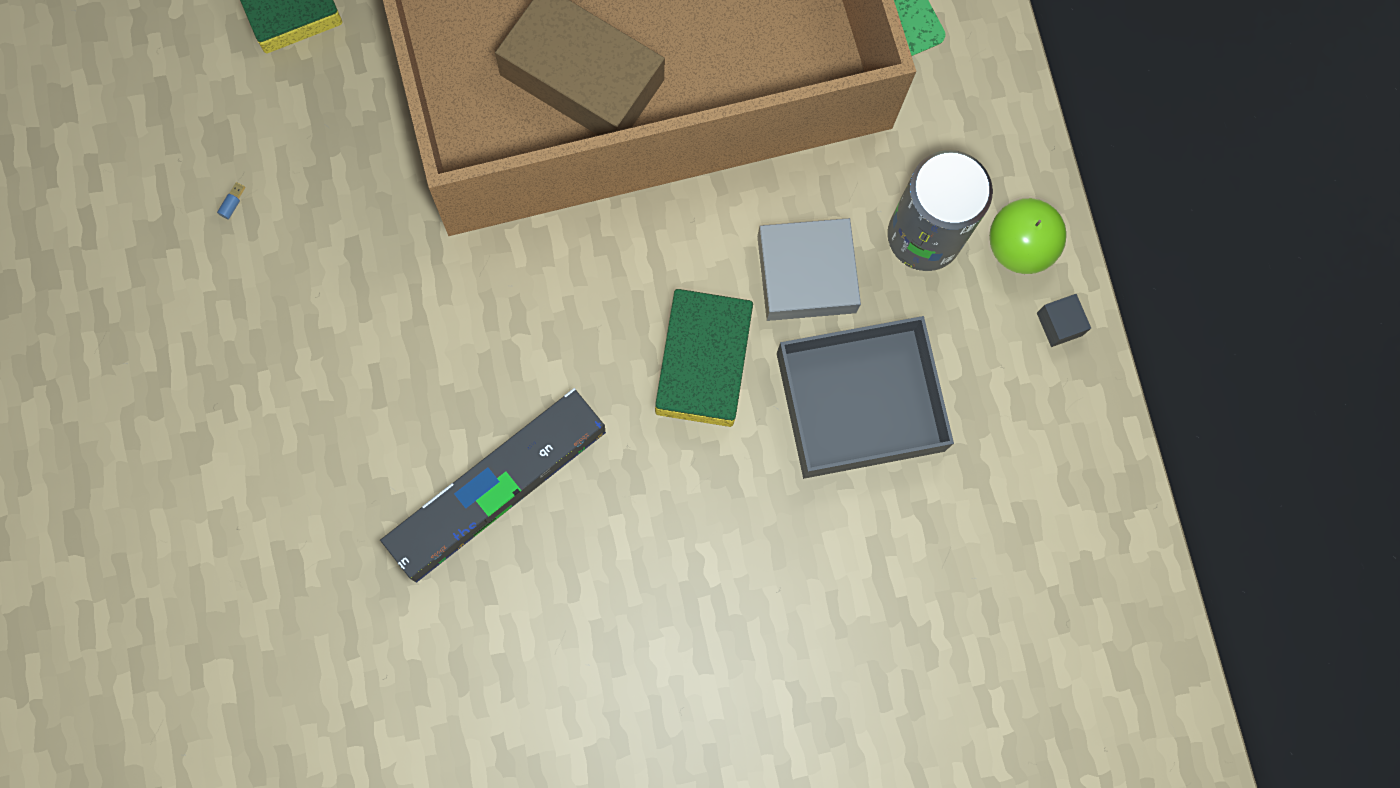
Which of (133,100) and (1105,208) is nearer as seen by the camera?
(133,100)

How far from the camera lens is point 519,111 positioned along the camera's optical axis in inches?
51.62

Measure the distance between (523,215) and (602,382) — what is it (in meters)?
0.161

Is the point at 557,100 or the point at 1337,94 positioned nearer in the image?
the point at 557,100

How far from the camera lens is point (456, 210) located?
4.045 ft

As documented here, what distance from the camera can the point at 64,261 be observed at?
1271 millimetres

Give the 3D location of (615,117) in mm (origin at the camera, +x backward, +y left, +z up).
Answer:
(-1263, 71, 233)

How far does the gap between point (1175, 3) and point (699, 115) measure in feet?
3.754

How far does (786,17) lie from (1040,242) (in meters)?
0.309

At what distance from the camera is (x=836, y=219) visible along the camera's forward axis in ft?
4.174

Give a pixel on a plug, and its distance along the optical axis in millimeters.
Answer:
[231,201], 1275 millimeters

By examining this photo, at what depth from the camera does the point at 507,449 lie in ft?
3.976

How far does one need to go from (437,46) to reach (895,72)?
408 millimetres

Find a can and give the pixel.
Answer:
(939, 210)

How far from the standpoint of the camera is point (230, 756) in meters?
1.190

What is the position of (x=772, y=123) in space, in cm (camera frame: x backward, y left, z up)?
(-123.3, -6.0, 22.3)

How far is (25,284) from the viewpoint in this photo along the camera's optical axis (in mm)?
1265

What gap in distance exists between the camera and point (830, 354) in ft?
4.182

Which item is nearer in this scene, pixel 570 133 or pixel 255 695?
pixel 255 695
